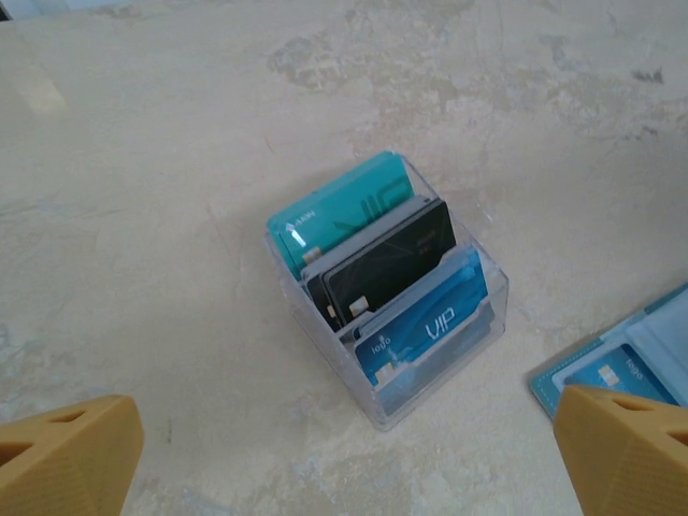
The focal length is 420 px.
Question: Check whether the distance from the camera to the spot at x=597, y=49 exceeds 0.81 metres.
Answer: Nope.

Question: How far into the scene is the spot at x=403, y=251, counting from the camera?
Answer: 0.238 metres.

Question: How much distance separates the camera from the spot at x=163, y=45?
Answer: 0.407 metres.

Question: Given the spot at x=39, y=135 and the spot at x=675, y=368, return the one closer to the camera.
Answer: The spot at x=675, y=368.

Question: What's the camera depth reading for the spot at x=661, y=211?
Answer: 0.321 metres.

